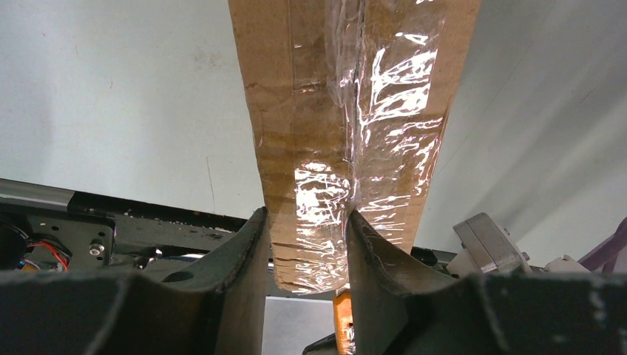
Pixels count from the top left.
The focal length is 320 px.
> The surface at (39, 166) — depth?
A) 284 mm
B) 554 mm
A
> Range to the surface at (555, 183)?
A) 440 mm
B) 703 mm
A
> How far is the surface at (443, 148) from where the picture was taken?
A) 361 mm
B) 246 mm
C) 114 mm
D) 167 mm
A
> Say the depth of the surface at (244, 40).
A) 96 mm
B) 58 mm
A
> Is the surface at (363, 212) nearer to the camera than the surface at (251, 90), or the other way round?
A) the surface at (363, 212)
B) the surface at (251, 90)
B
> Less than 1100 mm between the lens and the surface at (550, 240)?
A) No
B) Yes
B
